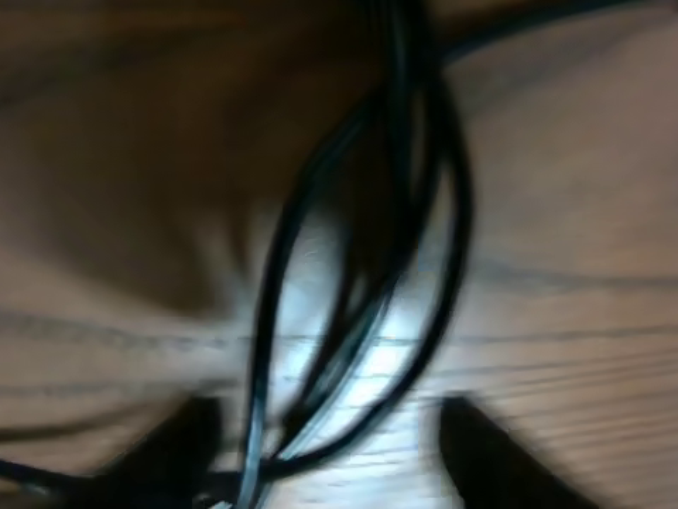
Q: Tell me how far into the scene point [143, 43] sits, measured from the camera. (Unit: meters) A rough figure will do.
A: 0.09 m
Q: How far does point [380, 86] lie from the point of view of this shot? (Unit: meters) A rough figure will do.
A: 0.10 m
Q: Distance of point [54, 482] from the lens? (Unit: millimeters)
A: 128 mm
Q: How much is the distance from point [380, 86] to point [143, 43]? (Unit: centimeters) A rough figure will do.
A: 5 cm
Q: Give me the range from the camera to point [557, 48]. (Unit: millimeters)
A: 96 mm
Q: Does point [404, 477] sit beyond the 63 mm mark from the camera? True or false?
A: true
